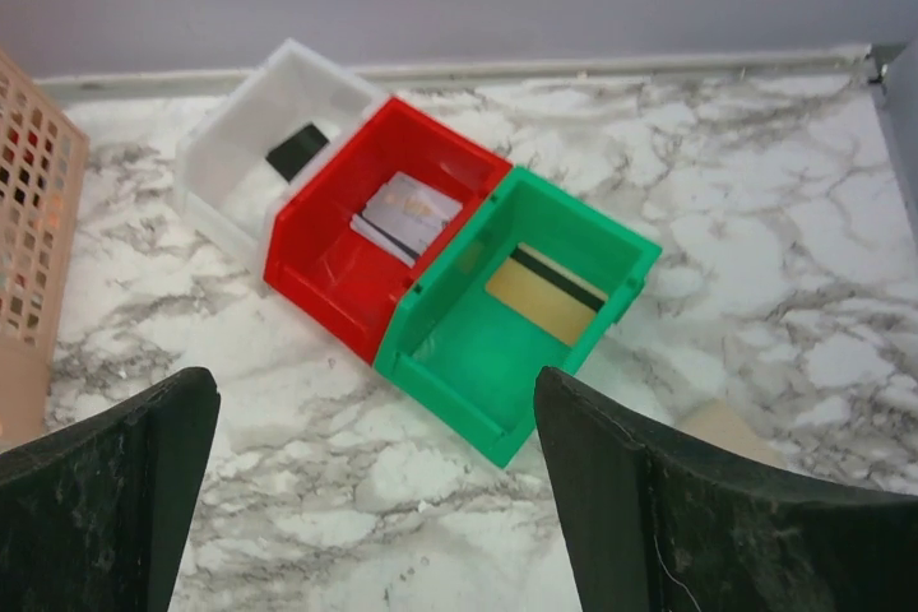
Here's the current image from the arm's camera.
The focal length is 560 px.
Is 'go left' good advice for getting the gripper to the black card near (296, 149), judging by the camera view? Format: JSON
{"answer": "yes"}
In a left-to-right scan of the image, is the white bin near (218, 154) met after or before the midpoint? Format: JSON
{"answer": "before"}
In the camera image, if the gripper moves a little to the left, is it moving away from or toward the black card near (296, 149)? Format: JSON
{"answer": "toward"}
